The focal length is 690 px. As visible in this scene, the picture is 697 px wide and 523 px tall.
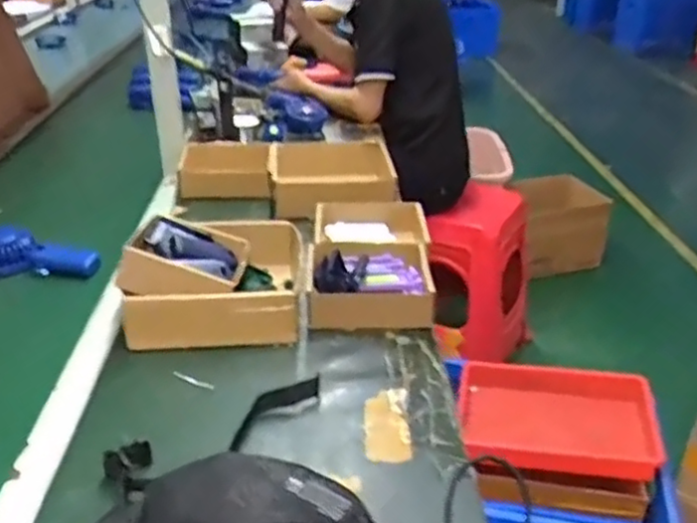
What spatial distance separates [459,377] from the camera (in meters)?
1.432

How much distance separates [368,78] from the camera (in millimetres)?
1576

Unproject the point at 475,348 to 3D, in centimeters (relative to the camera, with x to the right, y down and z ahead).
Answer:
(33.6, 23.0, 180.2)

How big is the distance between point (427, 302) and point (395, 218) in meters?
0.248

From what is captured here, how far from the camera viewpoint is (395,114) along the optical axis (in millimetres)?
1621

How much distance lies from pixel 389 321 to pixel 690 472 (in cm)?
63.1

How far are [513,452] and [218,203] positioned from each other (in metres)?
0.709

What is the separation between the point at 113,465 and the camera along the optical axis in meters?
0.655

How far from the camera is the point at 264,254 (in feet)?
3.234

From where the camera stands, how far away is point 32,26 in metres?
2.569

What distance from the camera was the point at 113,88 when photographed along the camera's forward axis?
1.814 meters

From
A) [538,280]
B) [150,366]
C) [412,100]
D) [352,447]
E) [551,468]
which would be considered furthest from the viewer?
[538,280]

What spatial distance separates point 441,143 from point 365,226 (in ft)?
1.984

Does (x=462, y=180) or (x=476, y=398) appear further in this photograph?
(x=462, y=180)

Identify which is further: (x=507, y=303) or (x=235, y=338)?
(x=507, y=303)

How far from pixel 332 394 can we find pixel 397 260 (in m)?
0.271

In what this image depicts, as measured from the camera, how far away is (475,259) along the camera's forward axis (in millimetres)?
1676

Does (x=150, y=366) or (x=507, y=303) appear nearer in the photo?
(x=150, y=366)

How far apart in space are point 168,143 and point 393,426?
0.792 m

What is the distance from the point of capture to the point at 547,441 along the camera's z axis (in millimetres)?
1257

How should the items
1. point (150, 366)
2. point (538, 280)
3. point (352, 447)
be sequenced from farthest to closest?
point (538, 280) > point (150, 366) > point (352, 447)

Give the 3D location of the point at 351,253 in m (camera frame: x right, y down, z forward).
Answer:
(0.004, -0.012, 0.961)

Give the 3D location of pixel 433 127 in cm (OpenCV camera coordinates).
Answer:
(19.8, -31.2, 159.9)
